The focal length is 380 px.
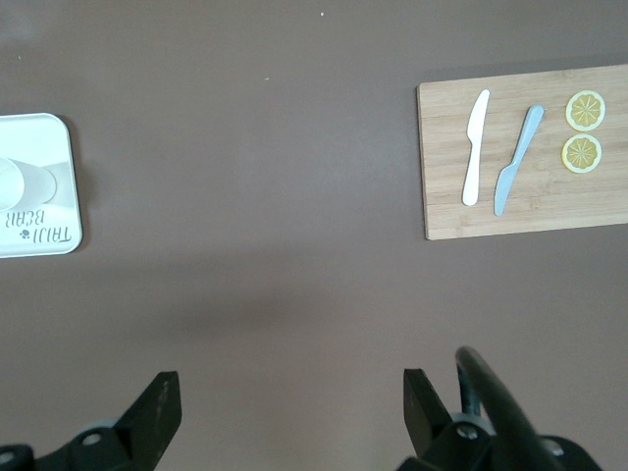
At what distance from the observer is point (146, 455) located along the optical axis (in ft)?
0.393

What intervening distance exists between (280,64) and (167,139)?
0.211 m

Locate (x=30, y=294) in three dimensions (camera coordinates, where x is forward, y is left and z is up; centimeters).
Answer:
(62.2, 47.3, -9.6)

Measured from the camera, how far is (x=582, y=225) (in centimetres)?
58.8

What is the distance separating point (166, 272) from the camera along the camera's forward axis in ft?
2.019

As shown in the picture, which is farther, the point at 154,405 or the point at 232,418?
the point at 232,418

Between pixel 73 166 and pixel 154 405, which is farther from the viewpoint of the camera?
pixel 73 166

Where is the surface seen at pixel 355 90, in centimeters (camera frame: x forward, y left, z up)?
(58.2, -6.0, 22.5)

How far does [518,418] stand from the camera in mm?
91

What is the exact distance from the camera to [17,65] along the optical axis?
1.917ft

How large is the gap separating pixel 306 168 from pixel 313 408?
0.398 m

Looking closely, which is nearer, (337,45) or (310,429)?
(337,45)

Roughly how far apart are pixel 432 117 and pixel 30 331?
0.738m

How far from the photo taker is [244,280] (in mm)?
615

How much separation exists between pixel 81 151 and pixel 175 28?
0.241 metres

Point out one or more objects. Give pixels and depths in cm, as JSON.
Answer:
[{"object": "tray", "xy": [44, 231], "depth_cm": 60.7}]

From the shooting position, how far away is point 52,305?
2.045ft

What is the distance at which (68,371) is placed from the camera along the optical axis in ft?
2.083
